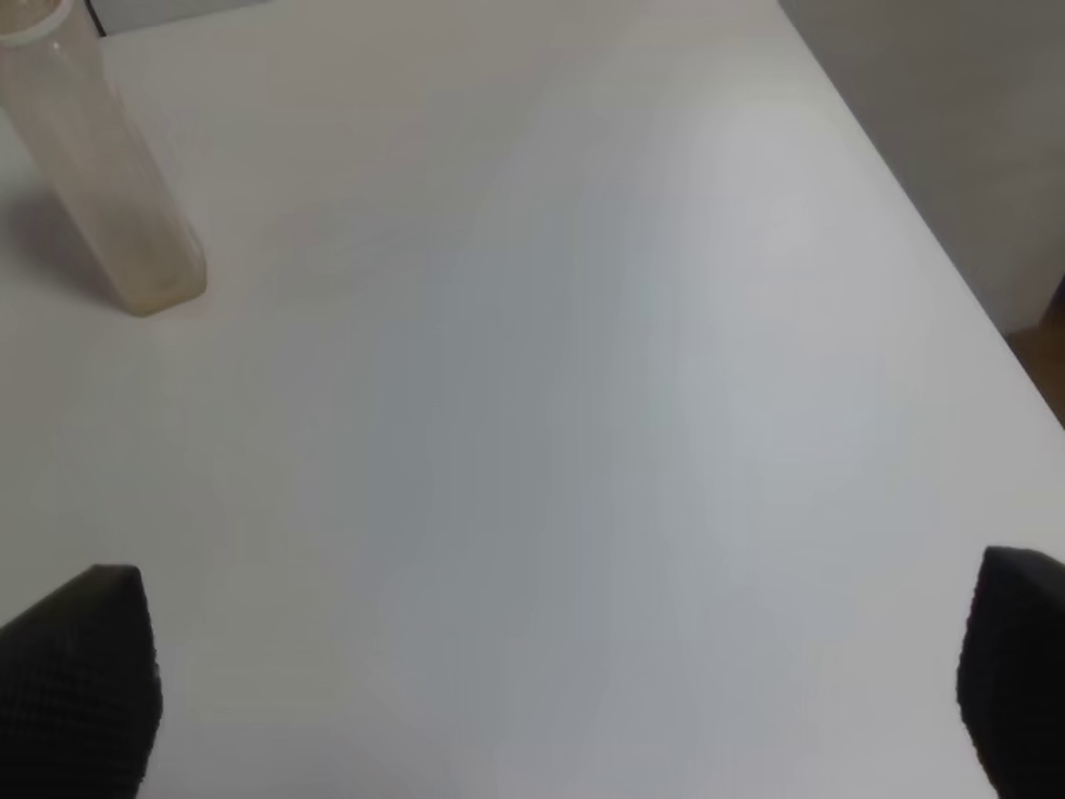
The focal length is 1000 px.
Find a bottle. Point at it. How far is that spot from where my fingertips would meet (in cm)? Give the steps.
Where the fingertips would meet: at (567, 663), depth ~ 12.0 cm
Bottle: at (104, 175), depth ~ 43.0 cm
Ahead = object depth - fingertip depth = 43.0 - 12.0 = 31.0 cm
Right of the fingertips ~ -18.5 cm
Down from the fingertips ~ -12.9 cm
Total distance = sqrt(ahead**2 + right**2 + down**2) = sqrt(31.0**2 + (-18.5)**2 + (-12.9)**2) = 38.3 cm
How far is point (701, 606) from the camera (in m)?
0.363
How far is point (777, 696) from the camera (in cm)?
34.0
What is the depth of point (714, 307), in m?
0.454
